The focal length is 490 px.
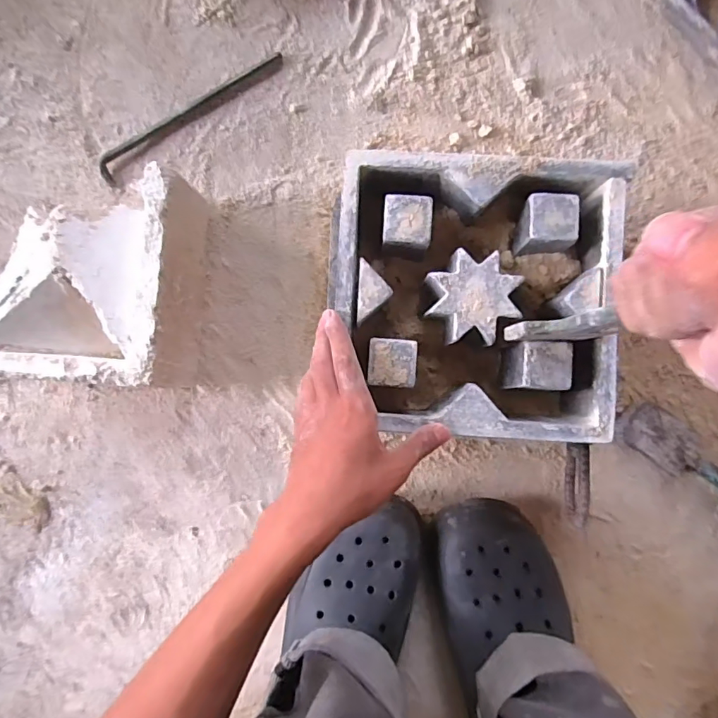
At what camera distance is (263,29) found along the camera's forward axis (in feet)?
1.742

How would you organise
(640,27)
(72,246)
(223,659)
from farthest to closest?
(640,27), (72,246), (223,659)

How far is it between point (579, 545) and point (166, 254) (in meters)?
0.506

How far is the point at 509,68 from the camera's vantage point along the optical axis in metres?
0.525

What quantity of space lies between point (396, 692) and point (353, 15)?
0.646 metres

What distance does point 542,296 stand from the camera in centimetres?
44.1

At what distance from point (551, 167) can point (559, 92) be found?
0.193 meters

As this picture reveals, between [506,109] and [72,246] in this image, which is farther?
[506,109]

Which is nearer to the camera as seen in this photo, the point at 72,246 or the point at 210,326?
the point at 72,246

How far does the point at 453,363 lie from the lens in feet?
1.521

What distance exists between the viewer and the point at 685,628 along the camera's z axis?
1.706 ft

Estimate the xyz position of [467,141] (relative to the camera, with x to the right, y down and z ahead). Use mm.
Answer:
(117, -235, 529)

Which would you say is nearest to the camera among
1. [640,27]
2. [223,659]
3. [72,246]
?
[223,659]

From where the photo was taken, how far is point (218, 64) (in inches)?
20.97

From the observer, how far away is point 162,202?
1.417 feet

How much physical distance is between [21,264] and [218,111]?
256mm

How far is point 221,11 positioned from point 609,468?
2.116ft

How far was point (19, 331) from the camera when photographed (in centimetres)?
44.6

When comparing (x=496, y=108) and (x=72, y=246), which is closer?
(x=72, y=246)

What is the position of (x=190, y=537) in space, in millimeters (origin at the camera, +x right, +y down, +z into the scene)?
(-178, 188, 518)

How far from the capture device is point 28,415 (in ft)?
1.758

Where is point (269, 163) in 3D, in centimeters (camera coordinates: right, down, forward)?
(-9.7, -21.3, 53.5)

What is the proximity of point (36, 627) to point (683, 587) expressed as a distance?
692mm
